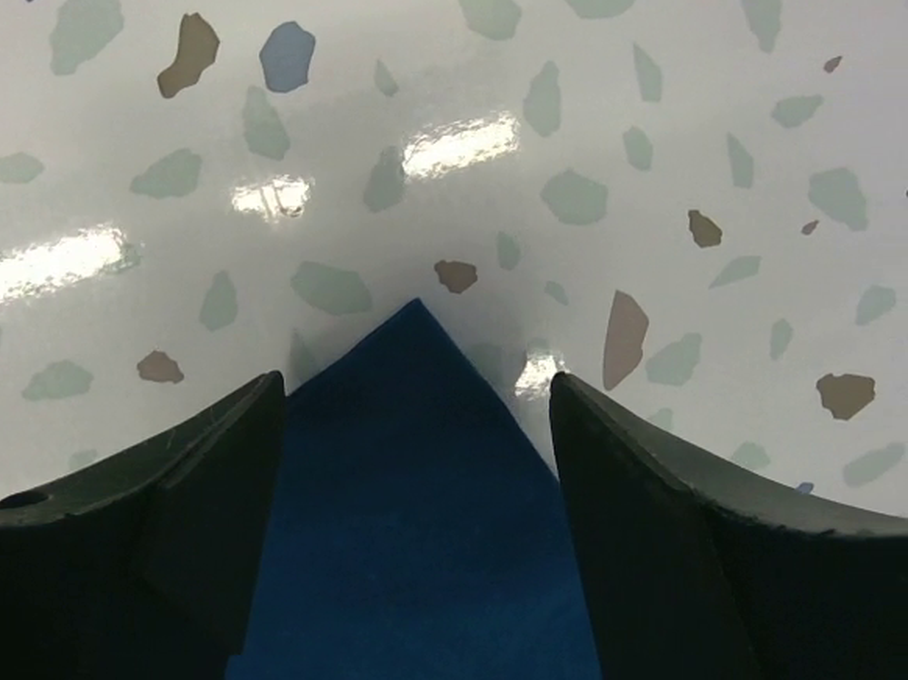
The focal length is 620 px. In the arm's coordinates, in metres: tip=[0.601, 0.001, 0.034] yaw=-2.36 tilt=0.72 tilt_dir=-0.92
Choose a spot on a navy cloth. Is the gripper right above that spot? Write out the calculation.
Navy cloth: at (420, 562)
Going straight down, the gripper lands at: (410, 376)
Gap right in the picture ≈ 0.003 m
Gap up in the picture ≈ -0.055 m
Picture right, in the arm's axes = (cos(yaw), sin(yaw)) = (cos(-2.36), sin(-2.36)) = (-0.710, -0.704)
Picture up, in the arm's axes = (-sin(yaw), cos(yaw)) = (0.704, -0.710)
Move = gap right × picture right + gap up × picture up = 0.003 × (-0.710, -0.704) + (-0.055) × (0.704, -0.710) = (-0.041, 0.037) m
Target = tip + move = (0.601, 0.001) + (-0.041, 0.037) = (0.560, 0.038) m
Length of the move = √((-0.041)² + 0.037²) = 0.055 m
Lined up (within 0.02 m)? 0.055 ≥ 0.02, so no
